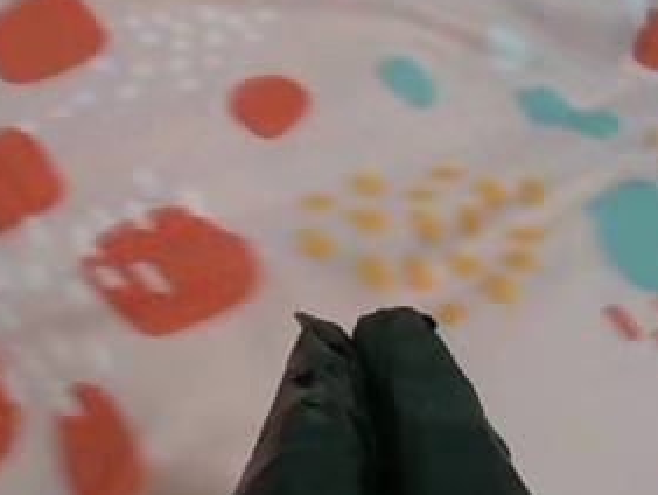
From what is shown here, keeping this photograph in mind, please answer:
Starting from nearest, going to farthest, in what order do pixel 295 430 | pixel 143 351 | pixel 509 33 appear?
1. pixel 295 430
2. pixel 143 351
3. pixel 509 33

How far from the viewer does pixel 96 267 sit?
0.683ft

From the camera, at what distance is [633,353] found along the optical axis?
20.1 cm

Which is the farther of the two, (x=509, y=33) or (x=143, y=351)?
(x=509, y=33)

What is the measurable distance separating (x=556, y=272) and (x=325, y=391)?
0.133m

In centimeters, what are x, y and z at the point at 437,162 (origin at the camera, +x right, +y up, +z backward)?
(2.5, 2.0, -22.4)

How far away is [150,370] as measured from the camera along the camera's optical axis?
19.8 cm

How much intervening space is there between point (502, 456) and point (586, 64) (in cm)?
20.3

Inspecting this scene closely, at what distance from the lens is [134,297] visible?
0.204 meters

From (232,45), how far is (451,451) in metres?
0.177

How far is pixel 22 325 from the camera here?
0.206 m

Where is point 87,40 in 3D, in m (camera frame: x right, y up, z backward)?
(-0.061, 0.052, -0.238)

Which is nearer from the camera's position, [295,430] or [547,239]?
[295,430]

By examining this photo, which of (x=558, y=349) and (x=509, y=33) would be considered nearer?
(x=558, y=349)

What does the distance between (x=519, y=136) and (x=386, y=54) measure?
0.039 meters

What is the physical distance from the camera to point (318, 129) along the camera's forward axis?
0.740 feet

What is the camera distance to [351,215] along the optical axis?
0.213 metres

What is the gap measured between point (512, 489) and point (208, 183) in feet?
0.497

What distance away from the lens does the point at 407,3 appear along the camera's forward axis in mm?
253

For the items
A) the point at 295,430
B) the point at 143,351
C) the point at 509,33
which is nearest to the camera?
the point at 295,430

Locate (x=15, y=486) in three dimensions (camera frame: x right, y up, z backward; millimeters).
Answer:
(-66, -50, -195)

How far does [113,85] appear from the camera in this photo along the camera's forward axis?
0.231 m

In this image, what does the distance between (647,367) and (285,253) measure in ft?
0.257
